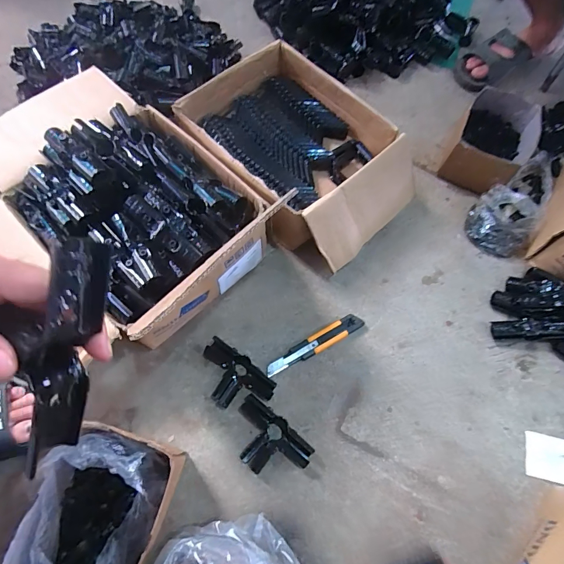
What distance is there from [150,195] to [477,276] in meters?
0.609

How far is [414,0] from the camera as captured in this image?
967 millimetres

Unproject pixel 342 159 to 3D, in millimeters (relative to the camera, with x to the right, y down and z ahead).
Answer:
(119, -242, 744)

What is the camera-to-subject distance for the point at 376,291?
70.4 cm

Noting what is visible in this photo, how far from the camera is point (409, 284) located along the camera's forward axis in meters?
0.714

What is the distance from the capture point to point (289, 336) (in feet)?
2.163

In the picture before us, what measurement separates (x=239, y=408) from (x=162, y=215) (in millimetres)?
323

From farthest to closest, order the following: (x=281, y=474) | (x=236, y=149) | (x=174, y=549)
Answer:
(x=236, y=149), (x=281, y=474), (x=174, y=549)

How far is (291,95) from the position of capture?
0.795 m

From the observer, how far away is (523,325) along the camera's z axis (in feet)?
2.180

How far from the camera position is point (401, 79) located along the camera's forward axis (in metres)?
0.930

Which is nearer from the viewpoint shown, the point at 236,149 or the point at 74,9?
the point at 236,149

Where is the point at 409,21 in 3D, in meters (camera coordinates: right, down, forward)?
(0.315, -0.642, 0.929)

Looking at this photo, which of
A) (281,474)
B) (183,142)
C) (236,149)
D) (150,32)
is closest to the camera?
(281,474)

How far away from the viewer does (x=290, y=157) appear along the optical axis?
725mm

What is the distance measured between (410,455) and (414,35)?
3.135 feet

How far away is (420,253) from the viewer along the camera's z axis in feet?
2.441

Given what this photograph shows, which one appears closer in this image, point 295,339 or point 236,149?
point 295,339

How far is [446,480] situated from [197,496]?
379 millimetres

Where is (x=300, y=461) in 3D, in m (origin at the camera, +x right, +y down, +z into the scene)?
(0.028, 0.269, 0.563)

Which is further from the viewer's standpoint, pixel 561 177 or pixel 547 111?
pixel 547 111

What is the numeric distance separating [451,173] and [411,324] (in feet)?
1.114

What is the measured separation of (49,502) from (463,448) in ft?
1.949
